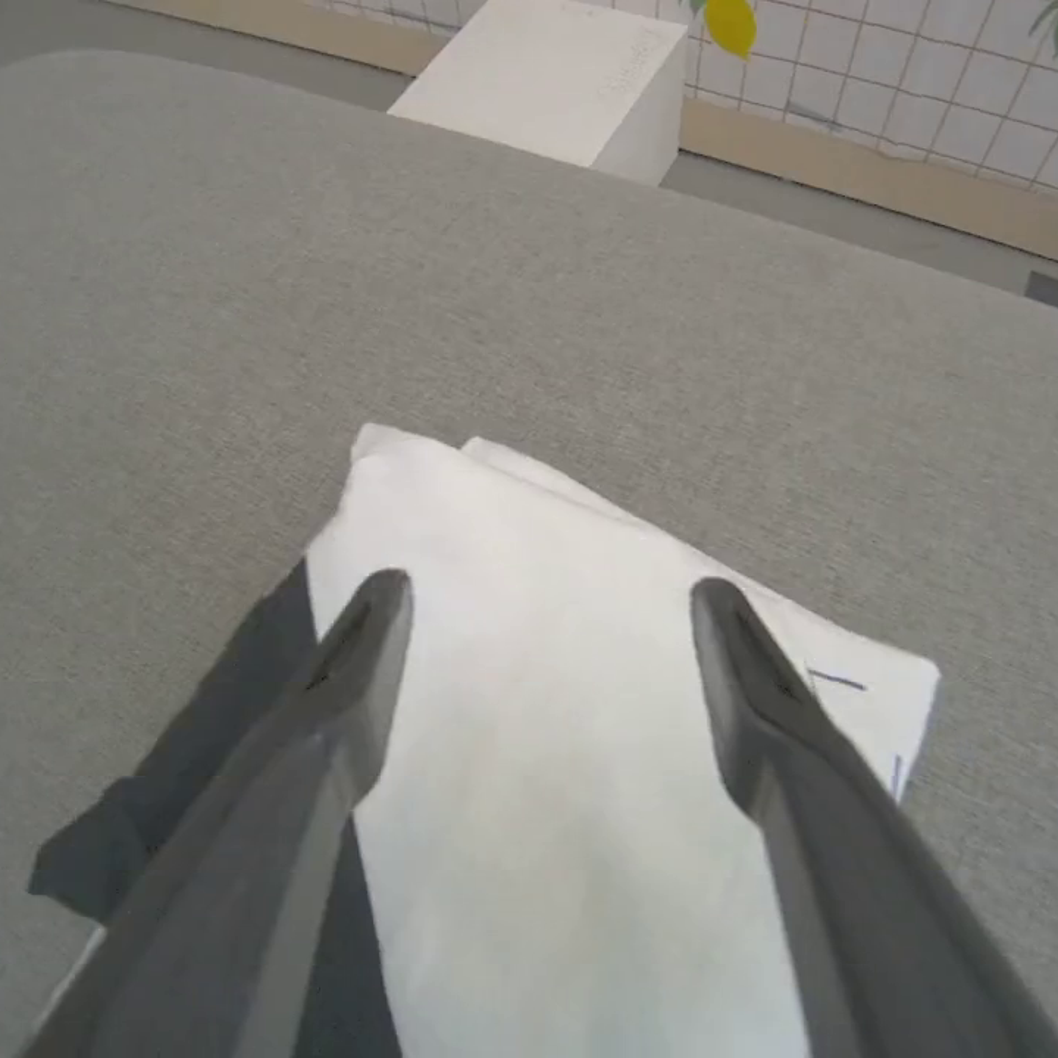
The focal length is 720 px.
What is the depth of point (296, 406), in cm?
27.2
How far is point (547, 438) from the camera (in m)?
0.26
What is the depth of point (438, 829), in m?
0.19
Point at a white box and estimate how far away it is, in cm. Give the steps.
Position in the image: (557, 75)
Opposite edges: (445, 46), (679, 108)
Size in the image = sqrt((679 - 445)^2 + (108 - 46)^2) = 242 px
Real size ≈ 25.1 cm
Distance from the camera = focal length * real size / size in the image = 720 * 25.1 / 242 = 74.7 cm
